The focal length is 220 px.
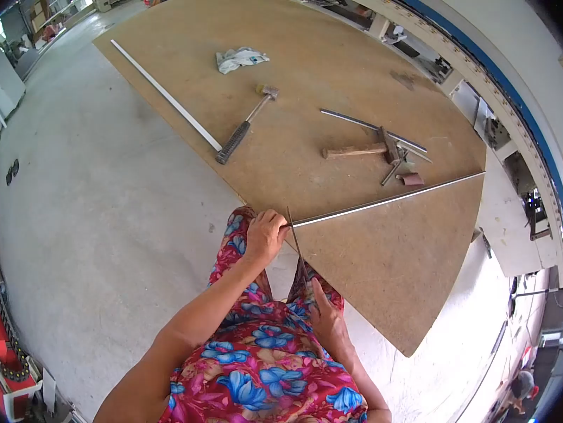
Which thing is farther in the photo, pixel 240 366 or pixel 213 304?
pixel 213 304

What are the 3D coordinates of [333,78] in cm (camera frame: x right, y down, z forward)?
(19.6, -48.2, 67.2)

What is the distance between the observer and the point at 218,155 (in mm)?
504

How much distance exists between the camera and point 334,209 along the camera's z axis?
528 mm

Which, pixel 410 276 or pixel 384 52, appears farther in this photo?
pixel 384 52

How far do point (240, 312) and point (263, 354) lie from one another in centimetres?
16.4

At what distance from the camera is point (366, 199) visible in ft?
1.79

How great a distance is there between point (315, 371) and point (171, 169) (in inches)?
44.05

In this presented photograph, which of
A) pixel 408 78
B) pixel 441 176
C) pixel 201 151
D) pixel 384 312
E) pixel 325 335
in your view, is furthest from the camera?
pixel 408 78

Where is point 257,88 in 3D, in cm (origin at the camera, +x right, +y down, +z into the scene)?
(-6.8, -37.1, 57.9)

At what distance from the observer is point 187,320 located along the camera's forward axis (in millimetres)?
317

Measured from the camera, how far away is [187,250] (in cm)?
93.3

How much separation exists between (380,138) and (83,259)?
59.56 inches

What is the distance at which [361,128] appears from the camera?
0.61 meters

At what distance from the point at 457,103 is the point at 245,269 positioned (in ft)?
4.30

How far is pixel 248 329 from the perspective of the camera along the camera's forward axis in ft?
1.19

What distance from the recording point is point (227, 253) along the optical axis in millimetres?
530

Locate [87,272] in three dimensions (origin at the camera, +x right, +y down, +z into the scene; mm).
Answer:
(-1069, 338, 805)

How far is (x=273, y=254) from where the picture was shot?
0.43 metres

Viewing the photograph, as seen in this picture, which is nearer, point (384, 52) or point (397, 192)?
point (397, 192)

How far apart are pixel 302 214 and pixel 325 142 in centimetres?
22.0

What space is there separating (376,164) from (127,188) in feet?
3.93

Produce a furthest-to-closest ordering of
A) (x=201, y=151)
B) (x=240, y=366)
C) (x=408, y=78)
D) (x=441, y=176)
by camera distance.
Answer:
(x=408, y=78) → (x=441, y=176) → (x=201, y=151) → (x=240, y=366)
